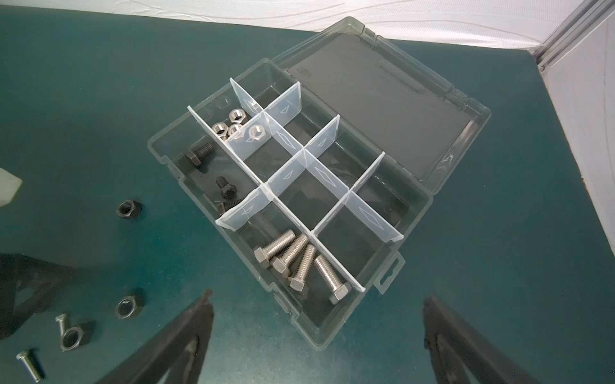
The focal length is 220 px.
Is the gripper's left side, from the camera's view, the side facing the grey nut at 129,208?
yes
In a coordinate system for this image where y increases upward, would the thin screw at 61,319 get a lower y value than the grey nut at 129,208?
yes
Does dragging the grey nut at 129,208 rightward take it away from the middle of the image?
no
